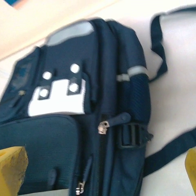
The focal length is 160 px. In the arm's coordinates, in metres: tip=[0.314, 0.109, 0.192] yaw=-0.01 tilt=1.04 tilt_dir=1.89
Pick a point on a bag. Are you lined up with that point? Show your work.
Bag: at (55, 138)
Spot straight below the gripper: (164, 171)
Error right in the image ≈ -0.115 m
Error up in the image ≈ 0.038 m
Image right, in the arm's axes = (cos(yaw), sin(yaw)) = (cos(-0.01), sin(-0.01)) = (1.000, -0.010)
Image up, in the arm's axes = (-sin(yaw), cos(yaw)) = (0.010, 1.000)
Move = error right · image right + error up · image up = -0.115 · (1.000, -0.010) + 0.038 · (0.010, 1.000) = (-0.115, 0.039) m
New position = tip + move = (0.314, 0.109) + (-0.115, 0.039) = (0.199, 0.148) m
Distance to move = √((-0.115)² + 0.039²) = 0.121 m
Lined up (within 0.02 m)? 0.121 ≥ 0.02, so no
